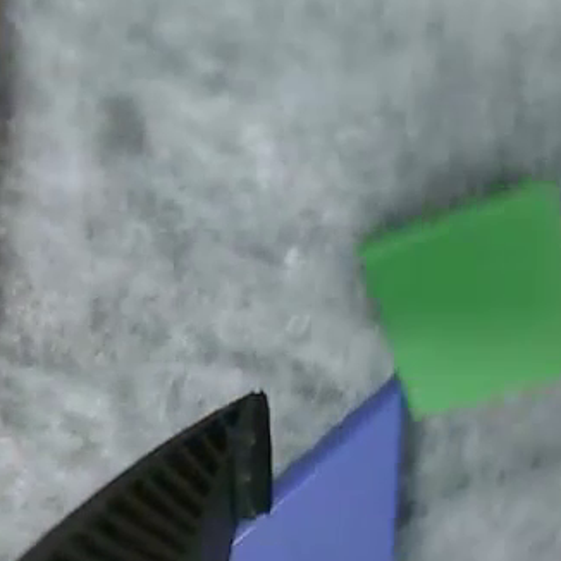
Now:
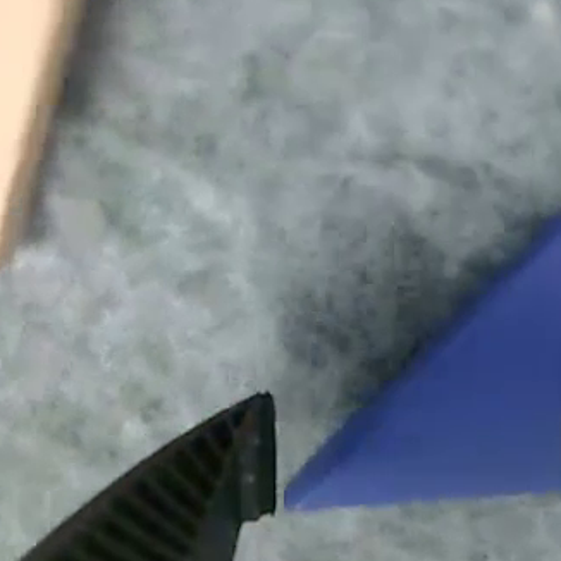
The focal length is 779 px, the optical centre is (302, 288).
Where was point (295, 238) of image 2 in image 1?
[146, 417]
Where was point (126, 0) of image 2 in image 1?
[1, 269]
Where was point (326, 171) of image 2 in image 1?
[161, 370]
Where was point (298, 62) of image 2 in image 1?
[129, 301]
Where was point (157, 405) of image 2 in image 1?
hidden
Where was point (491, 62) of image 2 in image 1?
[267, 291]
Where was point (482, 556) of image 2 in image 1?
out of view
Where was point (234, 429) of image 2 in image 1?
on the gripper
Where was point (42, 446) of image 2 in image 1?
out of view
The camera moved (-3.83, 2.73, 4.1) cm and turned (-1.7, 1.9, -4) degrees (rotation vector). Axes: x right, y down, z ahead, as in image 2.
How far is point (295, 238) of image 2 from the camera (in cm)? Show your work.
Same point in image 1: (146, 417)
Lens distortion: small
Without the rotation = (146, 417) rotated by (1.7, -1.9, 4) degrees = (112, 382)
Shift in x = 112 - 295 = -183 px
Pixels from centre = 112 - 302 = -190 px
Depth = (focal length * move right - pixels from centre * move ahead) / shift = (779 * (-3.83) - (-190) * 4.1) / (-183) = (-2983.57 - (-779)) / (-183) = -2204.57 / (-183) = 12.0 cm
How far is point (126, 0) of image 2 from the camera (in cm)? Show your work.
Same point in image 1: (1, 269)
Lens distortion: small
Without the rotation = (1, 269) rotated by (1.7, -1.9, 4) degrees = (-27, 223)
Shift in y = 223 - 0 = 223 px
Pixels from centre = 223 - 288 = -65 px
Depth = (focal length * move down - pixels from centre * move ahead) / shift = (779 * 2.73 - (-65) * 4.1) / 223 = (2126.67 - (-266.5)) / 223 = 2393.17 / 223 = 10.7 cm
